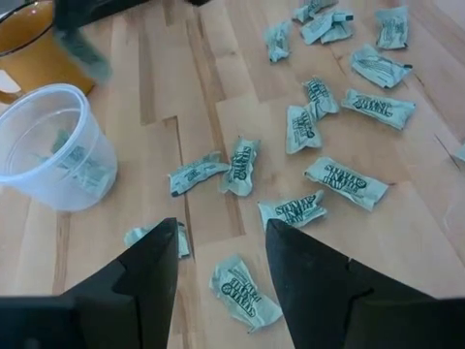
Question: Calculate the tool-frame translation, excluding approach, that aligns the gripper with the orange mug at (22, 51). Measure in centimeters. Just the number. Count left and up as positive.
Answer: (19.8, 6.8)

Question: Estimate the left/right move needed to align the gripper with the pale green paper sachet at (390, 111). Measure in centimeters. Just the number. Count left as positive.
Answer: -15.6

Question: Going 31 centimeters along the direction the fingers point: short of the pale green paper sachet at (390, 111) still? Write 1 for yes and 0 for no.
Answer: 0

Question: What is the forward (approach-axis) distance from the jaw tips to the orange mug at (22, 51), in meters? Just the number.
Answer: 0.268

